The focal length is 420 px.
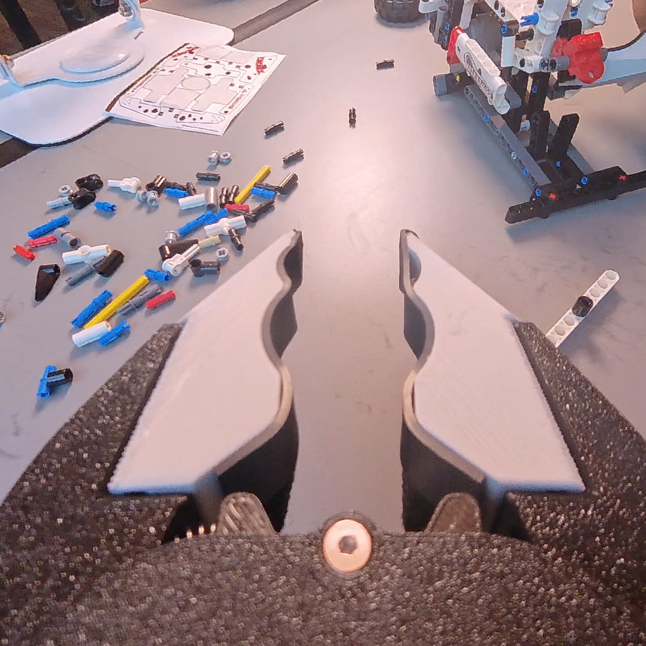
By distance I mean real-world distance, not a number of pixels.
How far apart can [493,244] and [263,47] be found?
1.044 ft

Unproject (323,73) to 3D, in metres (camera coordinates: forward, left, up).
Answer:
(0.357, -0.003, 0.227)

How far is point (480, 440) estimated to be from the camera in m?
0.070

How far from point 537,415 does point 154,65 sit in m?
0.434

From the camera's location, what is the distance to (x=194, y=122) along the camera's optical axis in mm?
327

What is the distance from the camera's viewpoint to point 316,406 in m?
0.196

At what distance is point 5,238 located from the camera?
27.9cm

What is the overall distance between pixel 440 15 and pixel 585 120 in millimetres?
136

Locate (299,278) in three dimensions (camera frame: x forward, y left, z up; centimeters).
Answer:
(13.5, 0.7, 1.5)

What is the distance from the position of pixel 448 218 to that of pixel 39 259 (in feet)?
0.821

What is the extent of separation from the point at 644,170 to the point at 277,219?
0.807ft

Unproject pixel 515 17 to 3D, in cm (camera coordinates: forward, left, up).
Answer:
(21.2, -11.0, 17.4)

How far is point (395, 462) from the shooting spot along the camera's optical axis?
0.179m

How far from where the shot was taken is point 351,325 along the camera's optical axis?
216 mm

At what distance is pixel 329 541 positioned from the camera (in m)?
0.057

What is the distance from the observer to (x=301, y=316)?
22.3 cm

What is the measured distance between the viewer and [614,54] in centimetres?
21.1
